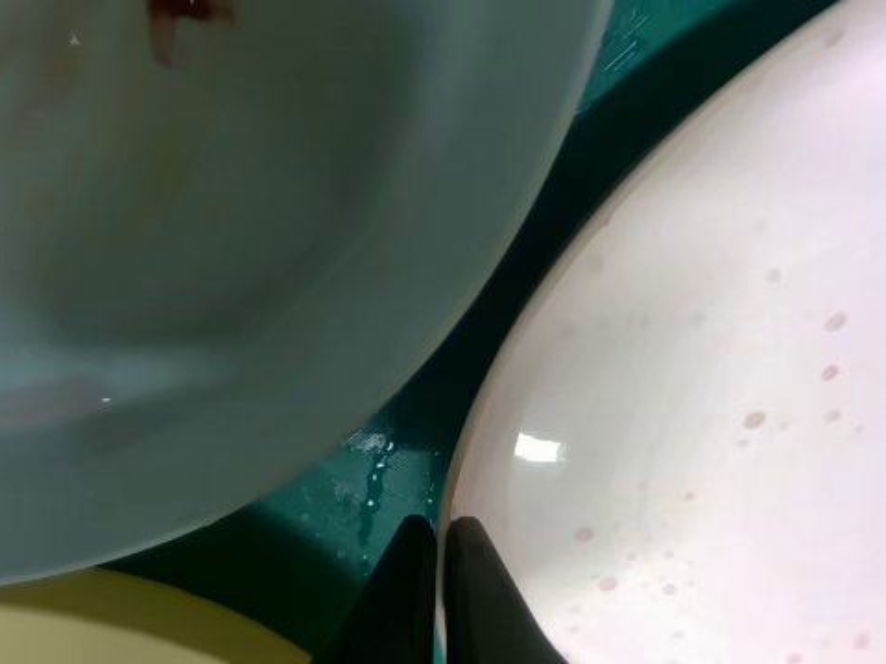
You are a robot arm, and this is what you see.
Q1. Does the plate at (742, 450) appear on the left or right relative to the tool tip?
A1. Right

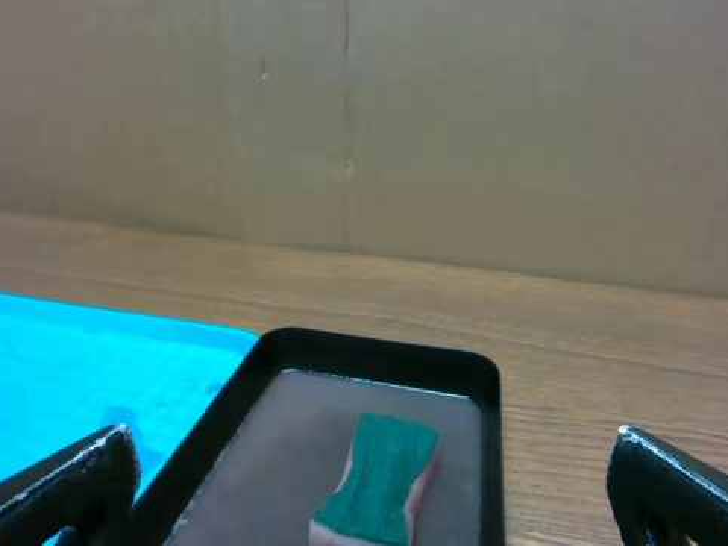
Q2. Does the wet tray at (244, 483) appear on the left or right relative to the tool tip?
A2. Left

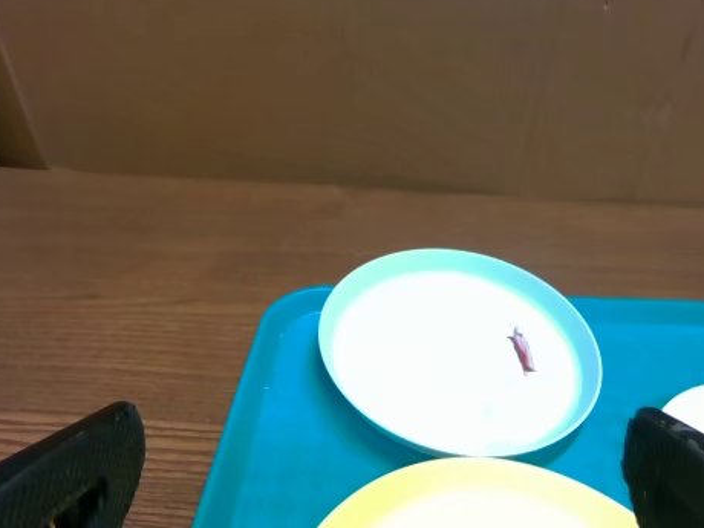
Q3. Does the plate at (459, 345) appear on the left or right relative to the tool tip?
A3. Right

